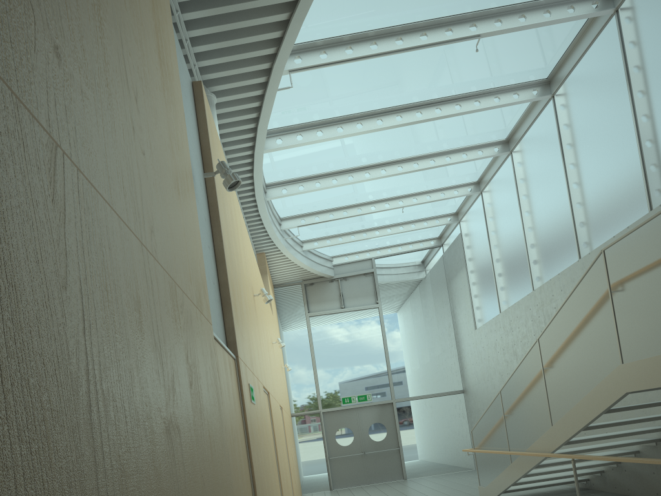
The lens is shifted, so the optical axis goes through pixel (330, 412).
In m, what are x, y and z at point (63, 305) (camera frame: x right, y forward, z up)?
(-0.51, 1.05, 0.20)

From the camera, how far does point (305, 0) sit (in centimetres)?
492

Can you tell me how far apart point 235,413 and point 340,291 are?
465 inches

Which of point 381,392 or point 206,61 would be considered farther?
point 381,392

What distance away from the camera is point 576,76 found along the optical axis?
7536 millimetres

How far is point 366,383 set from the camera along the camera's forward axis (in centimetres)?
1476

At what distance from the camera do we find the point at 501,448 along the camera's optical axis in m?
7.96

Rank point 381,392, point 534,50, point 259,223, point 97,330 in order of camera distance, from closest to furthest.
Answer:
1. point 97,330
2. point 534,50
3. point 259,223
4. point 381,392

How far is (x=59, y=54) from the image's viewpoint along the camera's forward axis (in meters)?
1.21

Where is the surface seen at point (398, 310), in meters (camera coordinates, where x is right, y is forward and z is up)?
(1.85, 14.90, 2.77)

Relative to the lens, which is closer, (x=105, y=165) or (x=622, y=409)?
(x=105, y=165)

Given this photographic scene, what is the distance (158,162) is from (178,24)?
3548 mm

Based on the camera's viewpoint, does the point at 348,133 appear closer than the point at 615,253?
No

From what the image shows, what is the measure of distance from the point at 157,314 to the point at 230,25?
468 centimetres

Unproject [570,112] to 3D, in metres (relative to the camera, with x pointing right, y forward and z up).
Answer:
(3.42, 7.82, 4.27)

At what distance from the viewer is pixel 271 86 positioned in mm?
6045

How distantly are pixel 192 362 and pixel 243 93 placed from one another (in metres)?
5.18

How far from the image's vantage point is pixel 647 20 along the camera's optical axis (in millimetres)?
6042

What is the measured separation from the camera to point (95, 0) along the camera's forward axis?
60.9 inches

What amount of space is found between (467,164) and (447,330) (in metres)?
5.07

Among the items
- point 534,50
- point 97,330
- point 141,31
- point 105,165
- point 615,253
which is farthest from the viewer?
point 534,50

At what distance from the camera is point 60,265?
41.6 inches

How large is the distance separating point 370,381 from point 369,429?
129 centimetres
